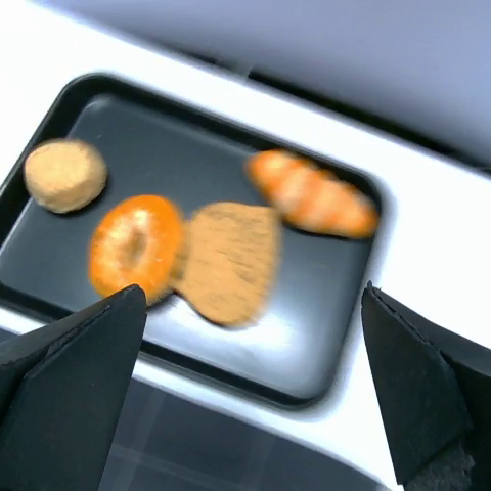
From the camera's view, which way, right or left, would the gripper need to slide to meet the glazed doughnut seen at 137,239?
left
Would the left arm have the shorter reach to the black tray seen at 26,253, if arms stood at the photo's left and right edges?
yes
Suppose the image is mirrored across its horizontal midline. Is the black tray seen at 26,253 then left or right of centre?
left
